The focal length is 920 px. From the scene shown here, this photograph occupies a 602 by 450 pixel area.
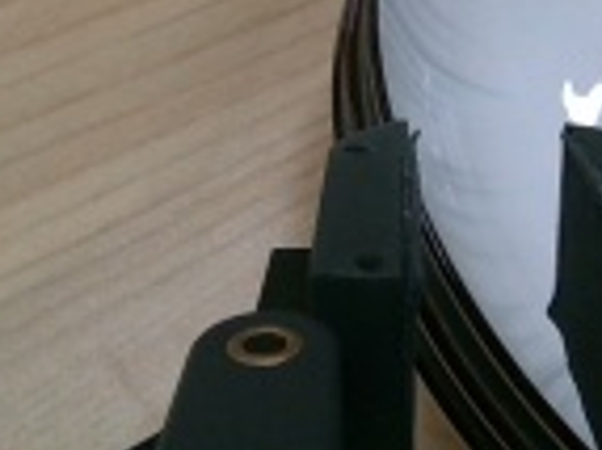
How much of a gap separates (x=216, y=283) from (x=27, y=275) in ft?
0.100

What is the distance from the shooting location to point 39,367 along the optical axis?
0.150 metres

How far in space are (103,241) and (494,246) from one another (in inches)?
2.60

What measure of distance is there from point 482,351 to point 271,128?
8.9 cm

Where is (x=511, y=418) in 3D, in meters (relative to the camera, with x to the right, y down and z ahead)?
(0.023, 0.021, 0.098)

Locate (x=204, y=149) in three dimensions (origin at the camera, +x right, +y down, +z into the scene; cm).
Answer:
(-1.7, -1.4, 17.0)

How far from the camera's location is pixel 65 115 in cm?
17.1

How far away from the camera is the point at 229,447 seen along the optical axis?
2.42 inches

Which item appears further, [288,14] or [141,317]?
[288,14]

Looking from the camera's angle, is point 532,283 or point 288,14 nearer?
point 532,283

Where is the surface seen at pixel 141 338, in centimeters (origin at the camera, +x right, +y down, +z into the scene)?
(-2.5, 1.8, 15.3)

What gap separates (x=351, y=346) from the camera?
0.246ft

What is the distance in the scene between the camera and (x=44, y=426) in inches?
5.74

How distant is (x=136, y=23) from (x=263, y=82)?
0.091 ft

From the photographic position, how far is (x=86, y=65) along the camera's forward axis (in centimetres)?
17.6

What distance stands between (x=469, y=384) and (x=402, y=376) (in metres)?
0.024

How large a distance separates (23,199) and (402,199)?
97 millimetres

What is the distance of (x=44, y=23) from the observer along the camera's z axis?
0.180m

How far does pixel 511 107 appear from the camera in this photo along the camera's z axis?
0.161 metres

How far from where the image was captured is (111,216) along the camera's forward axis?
16.3 cm
